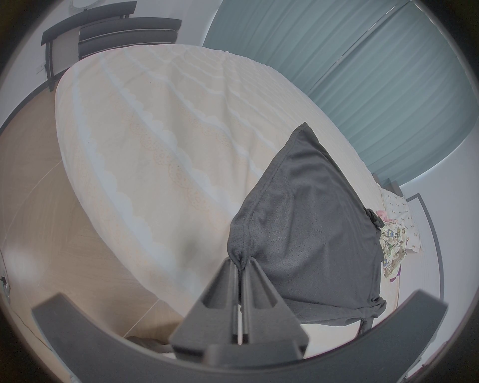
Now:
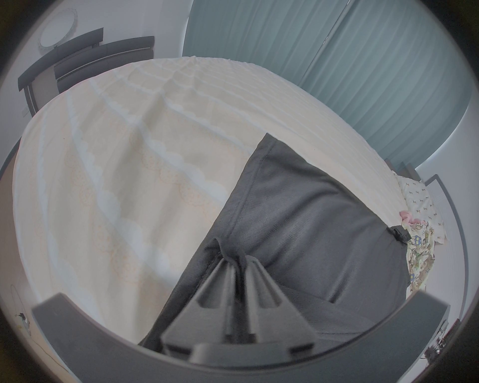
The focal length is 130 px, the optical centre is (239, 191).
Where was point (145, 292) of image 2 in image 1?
[244, 175]
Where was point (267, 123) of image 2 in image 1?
[288, 119]
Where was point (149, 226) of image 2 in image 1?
[243, 147]
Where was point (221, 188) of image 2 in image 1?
[271, 143]
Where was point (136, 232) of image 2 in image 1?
[237, 147]
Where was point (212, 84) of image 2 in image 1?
[250, 83]
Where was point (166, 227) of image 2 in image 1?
[251, 150]
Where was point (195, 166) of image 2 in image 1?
[258, 130]
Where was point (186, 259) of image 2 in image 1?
[262, 166]
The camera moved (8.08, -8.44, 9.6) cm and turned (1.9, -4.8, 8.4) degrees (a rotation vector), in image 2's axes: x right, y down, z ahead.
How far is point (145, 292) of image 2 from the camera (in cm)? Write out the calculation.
In image 1: (244, 175)
Lens distortion: too large to triangulate
Depth by eye ≈ 6.1 cm
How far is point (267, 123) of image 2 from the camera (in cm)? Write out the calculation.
In image 1: (288, 119)
Lens distortion: too large to triangulate
Depth by eye ≈ 22.2 cm
